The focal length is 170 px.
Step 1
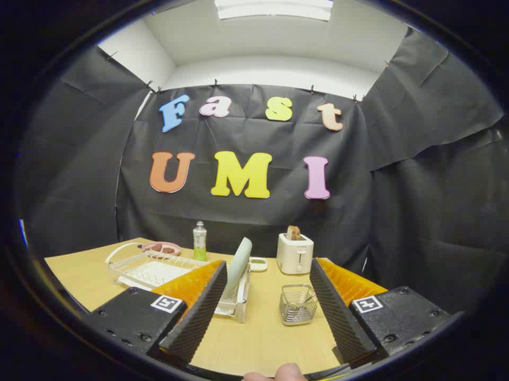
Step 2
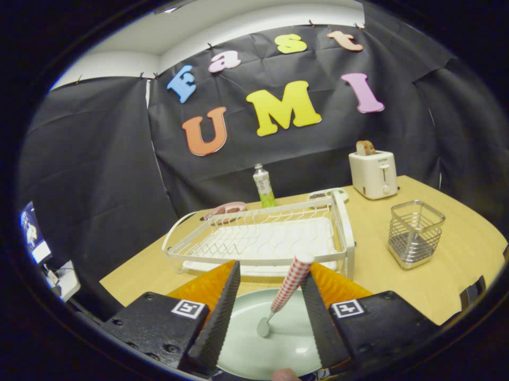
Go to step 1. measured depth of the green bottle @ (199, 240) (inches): 27.8
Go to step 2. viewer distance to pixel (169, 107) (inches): 38.7
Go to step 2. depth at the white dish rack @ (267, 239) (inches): 17.5
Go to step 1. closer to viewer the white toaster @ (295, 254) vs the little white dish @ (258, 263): white toaster
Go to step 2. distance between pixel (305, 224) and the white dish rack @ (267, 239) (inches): 4.7
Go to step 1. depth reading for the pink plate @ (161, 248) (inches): 30.7
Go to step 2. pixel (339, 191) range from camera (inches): 25.7
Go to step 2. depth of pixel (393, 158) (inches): 16.4
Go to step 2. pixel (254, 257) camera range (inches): 14.4
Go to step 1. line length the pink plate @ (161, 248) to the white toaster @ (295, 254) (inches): 27.4
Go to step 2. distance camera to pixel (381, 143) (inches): 26.2
